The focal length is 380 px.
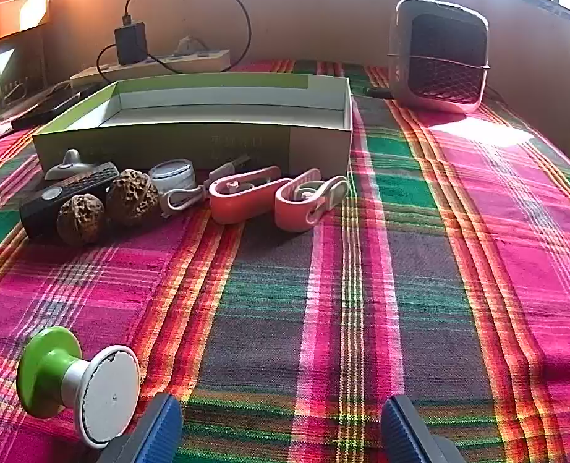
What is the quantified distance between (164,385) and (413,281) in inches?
4.67

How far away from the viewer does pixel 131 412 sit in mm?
106

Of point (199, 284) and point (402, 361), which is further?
point (199, 284)

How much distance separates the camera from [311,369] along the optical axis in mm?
130

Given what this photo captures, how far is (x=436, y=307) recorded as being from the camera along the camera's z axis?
15.6cm

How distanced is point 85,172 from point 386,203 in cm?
18.4

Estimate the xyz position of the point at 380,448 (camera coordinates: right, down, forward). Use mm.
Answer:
(31, 68, 104)

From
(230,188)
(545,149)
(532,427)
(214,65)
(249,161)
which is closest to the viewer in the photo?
(532,427)

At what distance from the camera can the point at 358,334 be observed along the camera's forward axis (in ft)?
0.47

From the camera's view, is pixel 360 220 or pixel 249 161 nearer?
pixel 360 220

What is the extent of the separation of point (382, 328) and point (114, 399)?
10.4 centimetres

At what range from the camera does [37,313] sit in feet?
0.49

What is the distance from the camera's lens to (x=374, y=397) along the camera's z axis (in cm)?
12.1

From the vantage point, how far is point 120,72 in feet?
1.69

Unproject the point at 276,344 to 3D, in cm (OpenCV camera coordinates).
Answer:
(-0.3, 4.2, 14.0)

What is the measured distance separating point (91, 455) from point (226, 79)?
340mm

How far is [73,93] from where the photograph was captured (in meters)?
0.46

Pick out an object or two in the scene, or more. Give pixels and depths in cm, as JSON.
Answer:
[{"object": "green-and-white knob", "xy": [77, 392], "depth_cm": 8.7}, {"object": "plaid-covered desk", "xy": [467, 324], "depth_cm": 14.9}]
